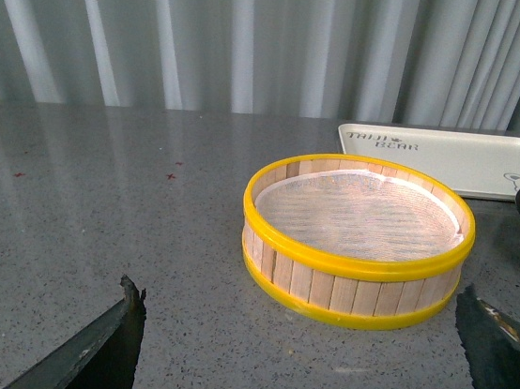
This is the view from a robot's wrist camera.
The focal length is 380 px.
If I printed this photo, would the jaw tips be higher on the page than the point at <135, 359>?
yes
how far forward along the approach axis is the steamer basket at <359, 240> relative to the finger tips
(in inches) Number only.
9
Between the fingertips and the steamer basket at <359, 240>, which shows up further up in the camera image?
the steamer basket at <359, 240>
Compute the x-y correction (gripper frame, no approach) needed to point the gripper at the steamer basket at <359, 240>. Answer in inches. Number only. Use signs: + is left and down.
-3, 5
